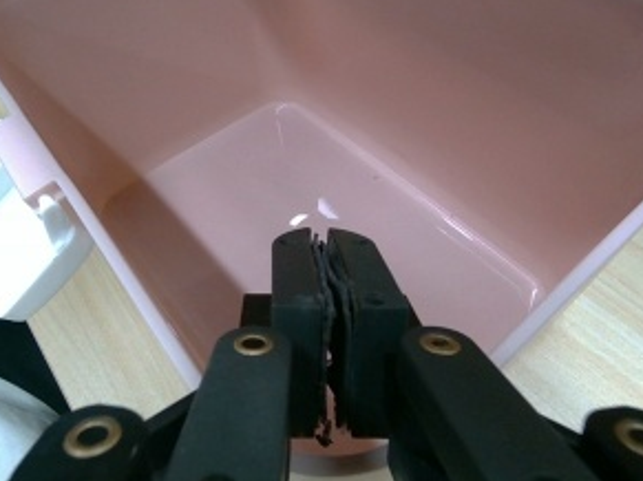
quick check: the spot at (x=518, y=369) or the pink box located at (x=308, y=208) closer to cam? the spot at (x=518, y=369)
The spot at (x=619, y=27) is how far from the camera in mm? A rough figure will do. 142 millimetres
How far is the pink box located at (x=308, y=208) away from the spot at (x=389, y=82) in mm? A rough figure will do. 76 millimetres
